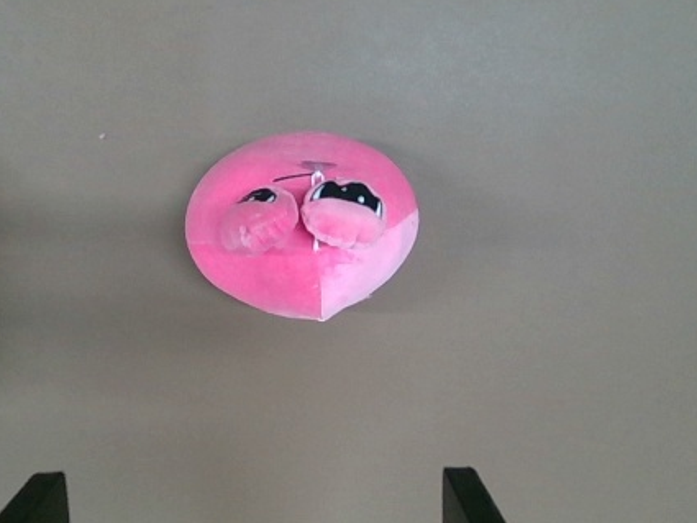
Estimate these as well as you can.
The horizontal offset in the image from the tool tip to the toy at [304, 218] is 1.7 centimeters to the right.
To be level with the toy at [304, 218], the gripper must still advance 27.0 centimeters.
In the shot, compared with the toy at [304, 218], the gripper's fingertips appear lower.
